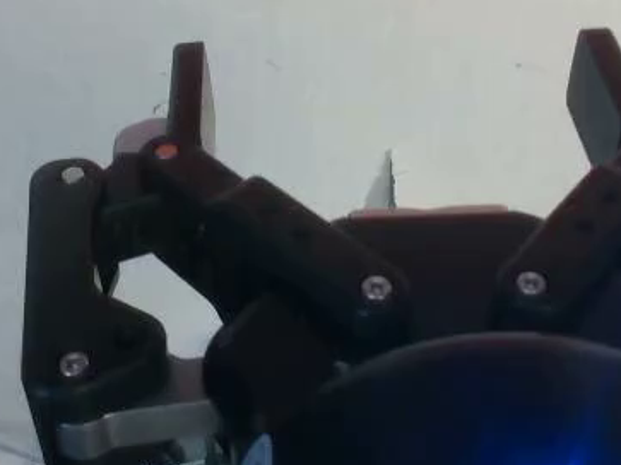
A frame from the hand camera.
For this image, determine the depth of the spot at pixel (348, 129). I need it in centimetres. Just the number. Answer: 67.3
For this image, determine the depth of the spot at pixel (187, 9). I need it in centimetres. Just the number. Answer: 60.2
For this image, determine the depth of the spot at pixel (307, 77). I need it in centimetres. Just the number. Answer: 64.2
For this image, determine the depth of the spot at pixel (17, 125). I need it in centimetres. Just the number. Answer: 65.7
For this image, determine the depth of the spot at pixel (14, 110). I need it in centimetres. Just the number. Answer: 64.8
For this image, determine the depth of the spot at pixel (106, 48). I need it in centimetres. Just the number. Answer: 61.9
